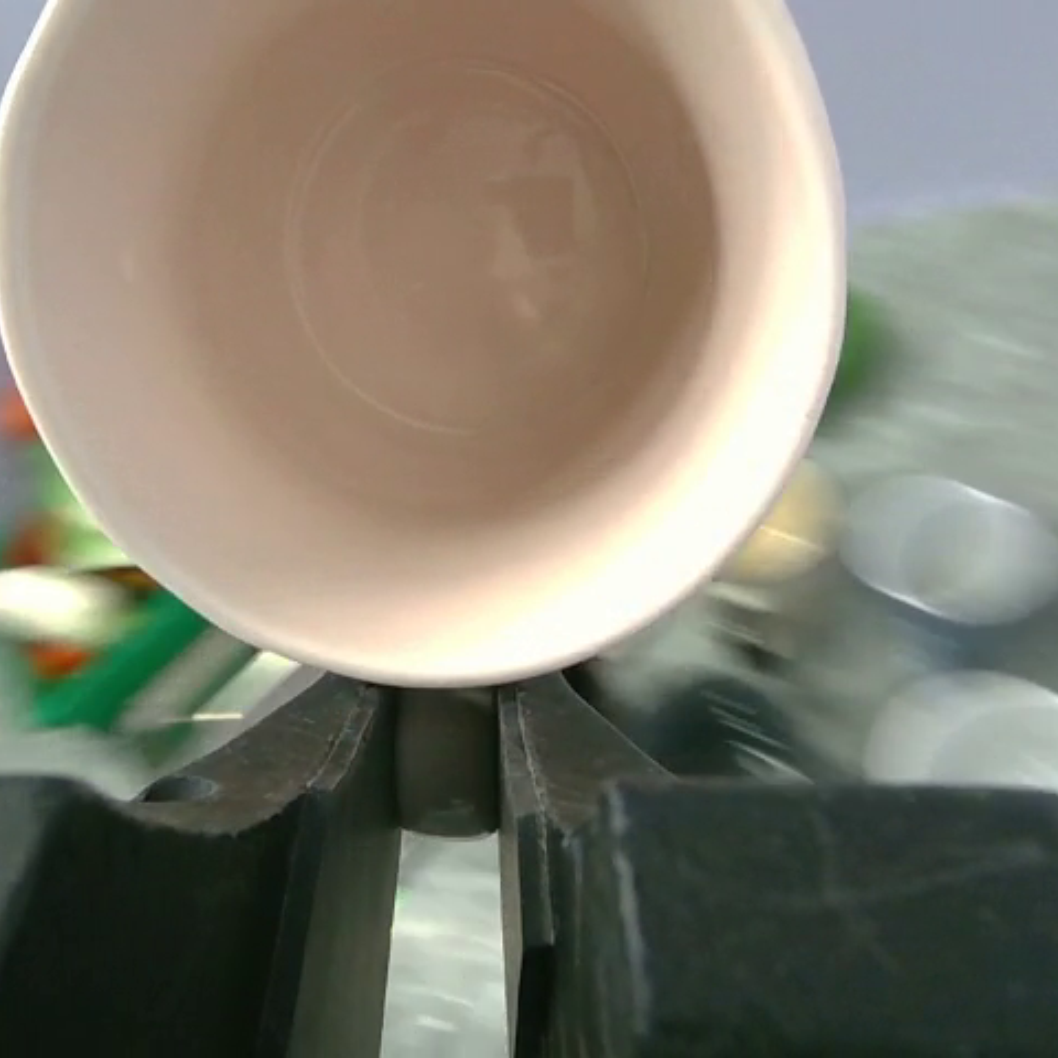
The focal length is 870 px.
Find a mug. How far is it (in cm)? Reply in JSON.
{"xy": [424, 314], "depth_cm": 13.8}
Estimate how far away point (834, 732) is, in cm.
45.3
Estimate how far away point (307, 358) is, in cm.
13.4
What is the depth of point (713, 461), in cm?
9.8
